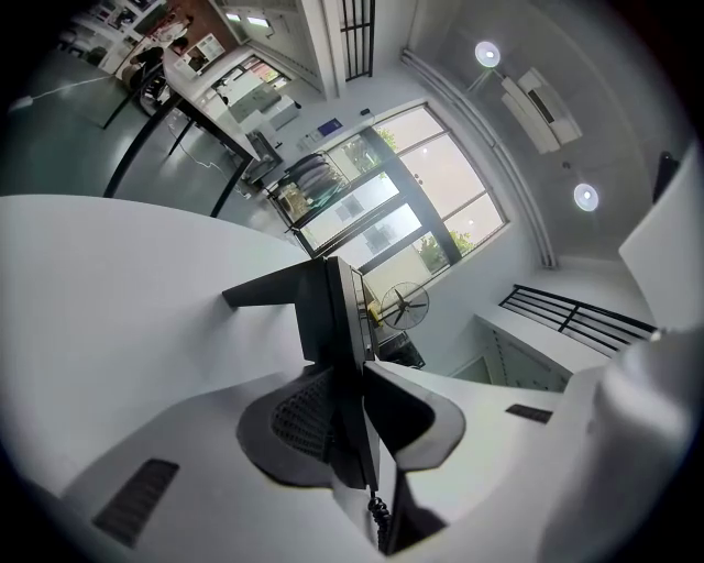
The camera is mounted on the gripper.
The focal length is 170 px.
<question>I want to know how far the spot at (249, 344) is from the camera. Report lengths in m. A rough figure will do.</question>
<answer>Around 0.11m.</answer>
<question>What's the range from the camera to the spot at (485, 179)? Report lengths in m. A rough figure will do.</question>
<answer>Around 2.87m.</answer>
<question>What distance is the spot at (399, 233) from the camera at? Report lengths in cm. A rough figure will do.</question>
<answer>Somewhere near 326cm.</answer>
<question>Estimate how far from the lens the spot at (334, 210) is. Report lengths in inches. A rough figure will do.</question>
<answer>The depth is 127in.</answer>
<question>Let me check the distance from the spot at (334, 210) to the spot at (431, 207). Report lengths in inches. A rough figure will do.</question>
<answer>That's roughly 79in.</answer>
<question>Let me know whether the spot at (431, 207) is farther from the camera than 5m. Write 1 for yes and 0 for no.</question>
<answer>0</answer>
